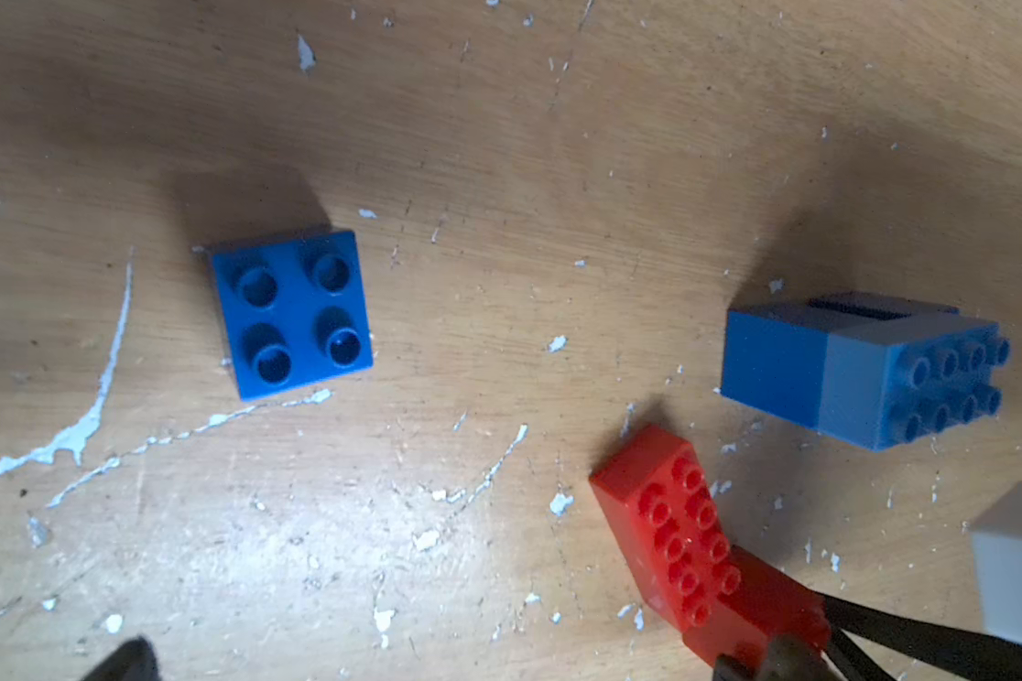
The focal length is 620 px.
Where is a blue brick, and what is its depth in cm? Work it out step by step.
Position in the image: (287, 283)
Edges: (280, 240), (309, 383)
Apparent size = sqrt((309 - 280)**2 + (383 - 240)**2) = 146 px
Physical size ~ 3.1 cm
Depth = focal length * physical size / apparent size = 620 * 3.1 / 146 = 13.2 cm
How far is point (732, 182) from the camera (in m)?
0.223
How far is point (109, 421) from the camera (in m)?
0.144
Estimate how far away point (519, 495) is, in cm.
20.5
